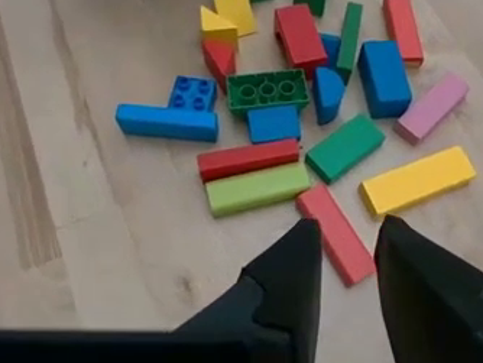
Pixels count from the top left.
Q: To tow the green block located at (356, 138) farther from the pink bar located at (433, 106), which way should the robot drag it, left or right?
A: left
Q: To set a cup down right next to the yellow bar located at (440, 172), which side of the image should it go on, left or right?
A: right
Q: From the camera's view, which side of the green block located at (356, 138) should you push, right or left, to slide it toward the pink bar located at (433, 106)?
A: left
